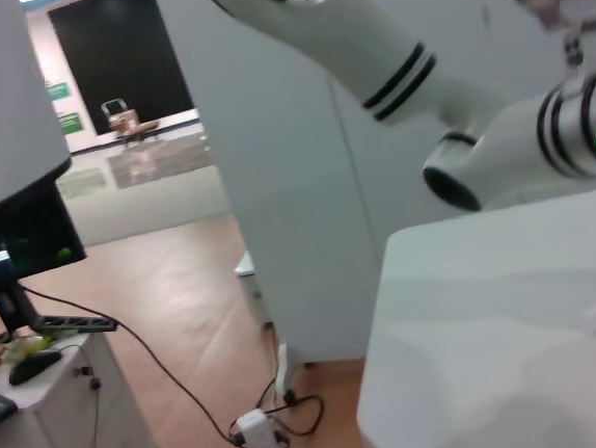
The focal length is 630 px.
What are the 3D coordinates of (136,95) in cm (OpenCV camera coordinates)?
(-109.3, -87.2, 430.2)

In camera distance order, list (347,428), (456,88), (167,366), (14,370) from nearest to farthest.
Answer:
(456,88) < (14,370) < (347,428) < (167,366)

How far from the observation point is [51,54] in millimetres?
4131

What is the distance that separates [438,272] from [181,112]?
384.6 centimetres

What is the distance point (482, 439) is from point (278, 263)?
139.9cm

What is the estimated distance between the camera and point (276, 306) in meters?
1.854

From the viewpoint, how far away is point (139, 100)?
431.1 cm

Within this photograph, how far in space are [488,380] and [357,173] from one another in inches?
46.29

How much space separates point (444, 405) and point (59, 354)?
91.4 cm

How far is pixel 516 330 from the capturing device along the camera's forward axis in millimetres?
509

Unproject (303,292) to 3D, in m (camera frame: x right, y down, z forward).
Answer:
(0.017, 0.198, 1.807)

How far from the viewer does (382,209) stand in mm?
1622

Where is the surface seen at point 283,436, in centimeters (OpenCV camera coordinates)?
(-3.3, 50.3, 148.7)

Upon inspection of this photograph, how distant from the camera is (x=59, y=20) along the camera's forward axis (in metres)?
4.189

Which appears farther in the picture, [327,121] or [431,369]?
[327,121]

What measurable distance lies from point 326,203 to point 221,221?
192.1 centimetres

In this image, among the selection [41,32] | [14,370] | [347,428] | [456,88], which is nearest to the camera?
[456,88]

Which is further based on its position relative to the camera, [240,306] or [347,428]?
[240,306]

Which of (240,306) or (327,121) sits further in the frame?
(240,306)

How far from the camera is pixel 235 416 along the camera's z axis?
5.691 ft

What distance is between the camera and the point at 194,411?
1813mm

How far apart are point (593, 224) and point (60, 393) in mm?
914

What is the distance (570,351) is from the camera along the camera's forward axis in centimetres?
46.3
